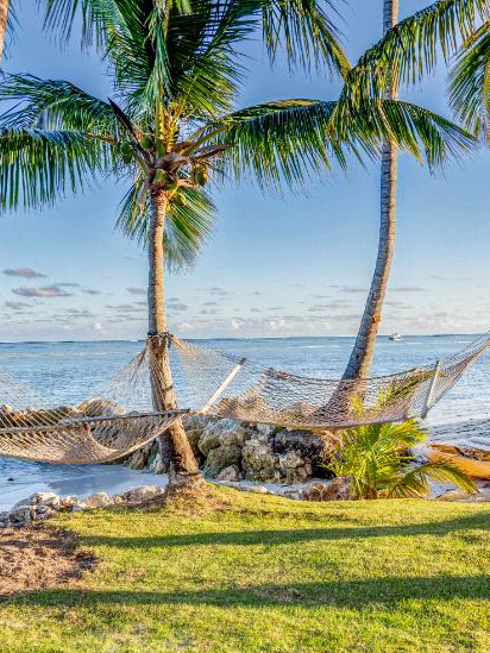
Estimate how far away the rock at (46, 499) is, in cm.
499.2
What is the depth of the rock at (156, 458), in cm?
719.1
